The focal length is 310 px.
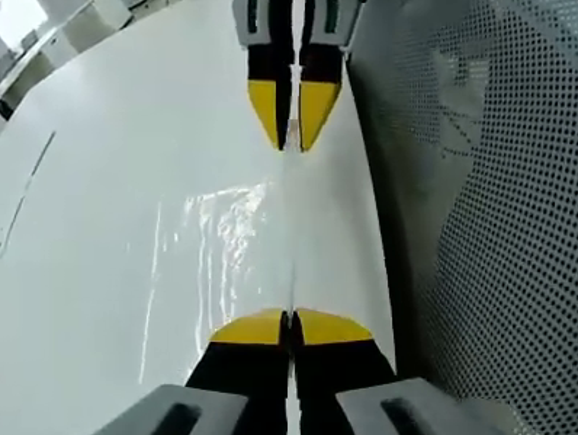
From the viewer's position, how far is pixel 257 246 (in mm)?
240

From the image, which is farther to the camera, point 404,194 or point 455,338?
point 404,194

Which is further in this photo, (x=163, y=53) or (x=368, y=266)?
(x=163, y=53)

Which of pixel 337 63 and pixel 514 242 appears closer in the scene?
pixel 514 242

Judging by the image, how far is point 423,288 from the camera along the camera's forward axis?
0.636 ft

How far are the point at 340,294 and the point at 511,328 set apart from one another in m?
0.115

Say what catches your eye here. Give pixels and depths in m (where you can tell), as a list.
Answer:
- clear resealable bag [231, 255]
- white table [58, 297]: 0.275 m

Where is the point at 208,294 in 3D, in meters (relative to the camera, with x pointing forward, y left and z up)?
(0.231, 0.062, -0.062)

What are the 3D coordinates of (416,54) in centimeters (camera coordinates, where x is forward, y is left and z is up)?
(19.9, -10.0, 12.2)

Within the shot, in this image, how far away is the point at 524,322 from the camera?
0.110 meters

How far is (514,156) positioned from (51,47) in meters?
3.345

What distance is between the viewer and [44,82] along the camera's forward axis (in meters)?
0.815

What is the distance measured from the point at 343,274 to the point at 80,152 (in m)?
0.443

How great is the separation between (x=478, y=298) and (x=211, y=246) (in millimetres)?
202

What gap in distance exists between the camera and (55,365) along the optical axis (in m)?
0.232

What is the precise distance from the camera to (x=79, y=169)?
1.252 feet

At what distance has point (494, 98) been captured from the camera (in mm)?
136

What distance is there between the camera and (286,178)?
0.860 ft
